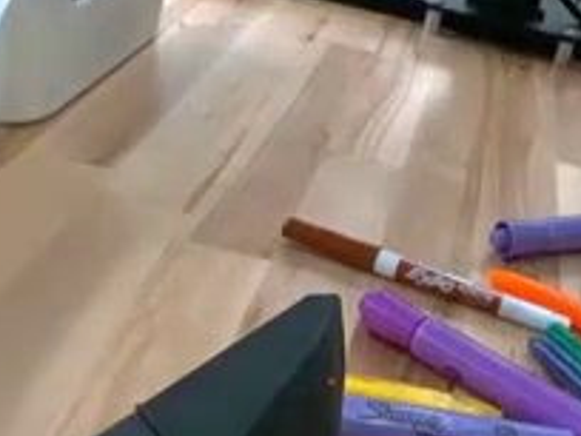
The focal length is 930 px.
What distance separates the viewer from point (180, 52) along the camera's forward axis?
609 mm

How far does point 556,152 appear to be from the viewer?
1.829ft

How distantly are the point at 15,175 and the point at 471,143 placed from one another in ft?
0.838

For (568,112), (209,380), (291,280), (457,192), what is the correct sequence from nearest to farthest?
(209,380)
(291,280)
(457,192)
(568,112)

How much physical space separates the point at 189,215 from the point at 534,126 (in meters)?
0.258

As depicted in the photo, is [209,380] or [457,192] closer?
[209,380]

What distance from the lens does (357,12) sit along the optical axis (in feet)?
2.399

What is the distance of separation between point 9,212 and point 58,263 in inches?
1.70

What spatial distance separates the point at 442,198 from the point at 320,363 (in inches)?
16.12

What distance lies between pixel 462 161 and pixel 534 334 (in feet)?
0.543

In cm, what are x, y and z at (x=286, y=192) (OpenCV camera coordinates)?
(0.0, -1.3, 47.3)

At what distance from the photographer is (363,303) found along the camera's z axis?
0.378 meters

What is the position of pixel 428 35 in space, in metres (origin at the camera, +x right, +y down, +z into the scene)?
(0.110, -0.144, 0.718)

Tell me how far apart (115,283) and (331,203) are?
0.123 metres

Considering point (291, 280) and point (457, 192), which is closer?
point (291, 280)

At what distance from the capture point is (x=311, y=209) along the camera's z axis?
0.461 metres

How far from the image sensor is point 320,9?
72.5cm

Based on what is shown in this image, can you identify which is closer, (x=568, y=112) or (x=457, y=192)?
(x=457, y=192)

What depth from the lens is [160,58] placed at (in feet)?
1.966

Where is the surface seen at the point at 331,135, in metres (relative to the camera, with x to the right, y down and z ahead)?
(0.025, -0.048, 0.535)

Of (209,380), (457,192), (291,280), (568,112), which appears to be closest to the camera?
(209,380)

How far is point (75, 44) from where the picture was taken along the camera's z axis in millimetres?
504

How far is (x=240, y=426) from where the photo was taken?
7.4 centimetres
